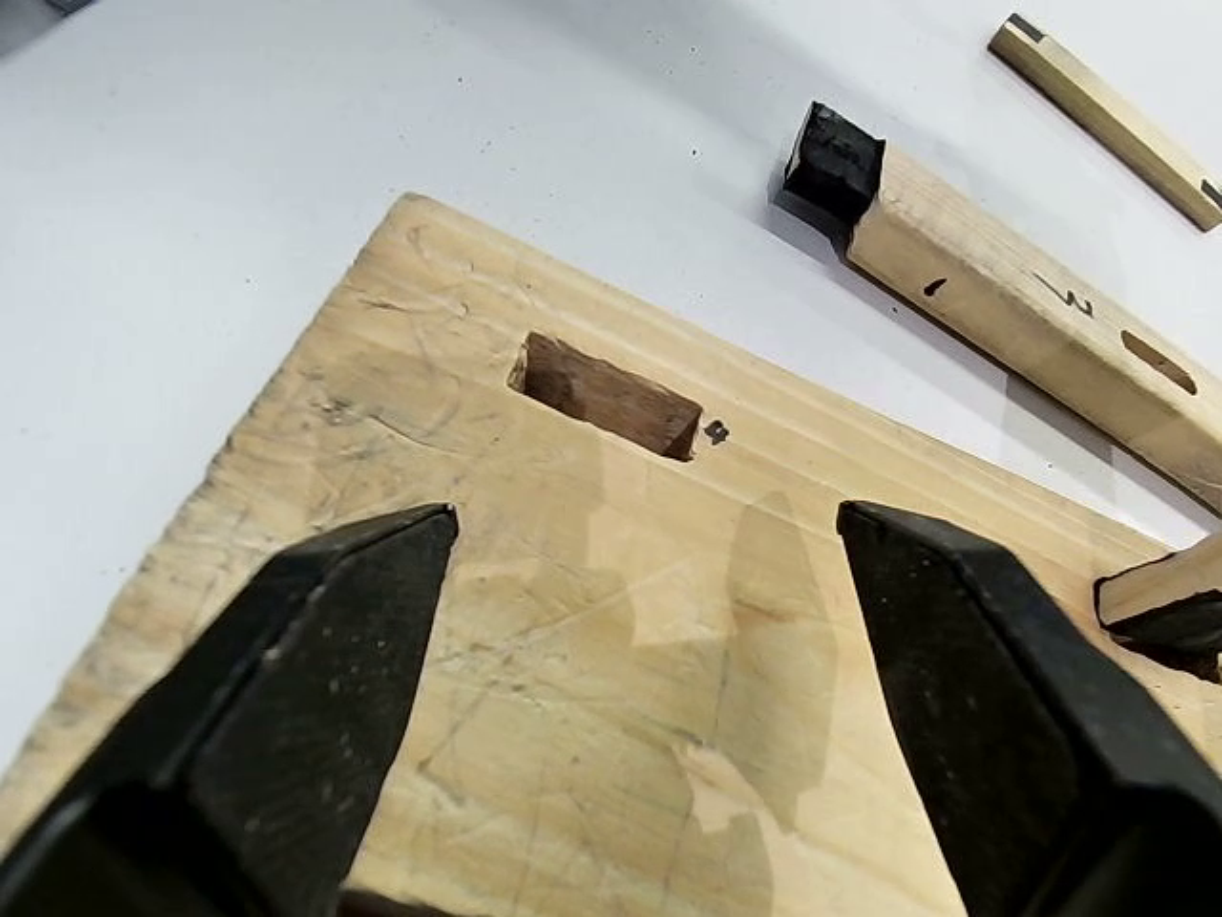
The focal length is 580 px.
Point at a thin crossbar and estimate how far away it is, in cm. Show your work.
Position in the image: (1108, 115)
Endpoints: (1097, 140), (1128, 104)
Size in the image = sqrt((1128 - 1097)^2 + (140 - 104)^2) = 48 px
Actual size ≈ 2.5 cm
Distance from the camera = focal length * actual size / size in the image = 580 * 2.5 / 48 = 30.2 cm
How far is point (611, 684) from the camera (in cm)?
10.0
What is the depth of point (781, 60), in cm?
22.7
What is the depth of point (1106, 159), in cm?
29.0
